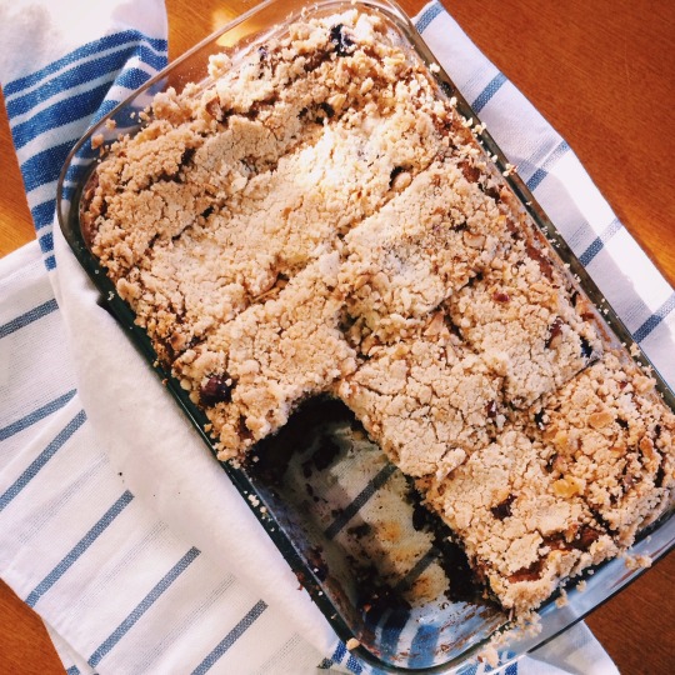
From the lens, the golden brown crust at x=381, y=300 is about 62.2 centimetres away.
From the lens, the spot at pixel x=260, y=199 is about 62.9 centimetres away.
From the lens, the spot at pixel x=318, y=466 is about 68.8 centimetres away.
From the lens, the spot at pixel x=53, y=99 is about 68.1 centimetres away.
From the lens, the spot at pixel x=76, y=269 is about 63.5 centimetres away.
